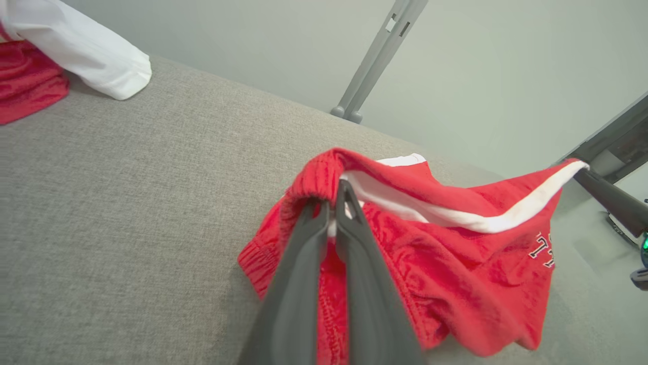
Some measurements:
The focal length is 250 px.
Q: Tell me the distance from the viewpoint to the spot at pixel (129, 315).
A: 11.5 centimeters
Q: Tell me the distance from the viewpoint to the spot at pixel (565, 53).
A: 63.4 centimeters
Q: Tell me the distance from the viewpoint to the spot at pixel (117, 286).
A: 12.0 centimeters
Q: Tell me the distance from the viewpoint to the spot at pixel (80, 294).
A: 11.1 centimeters
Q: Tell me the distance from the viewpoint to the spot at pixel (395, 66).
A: 61.5 centimeters
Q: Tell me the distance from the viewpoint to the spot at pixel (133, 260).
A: 13.0 centimeters
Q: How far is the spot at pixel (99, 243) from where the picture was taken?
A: 12.8 centimeters
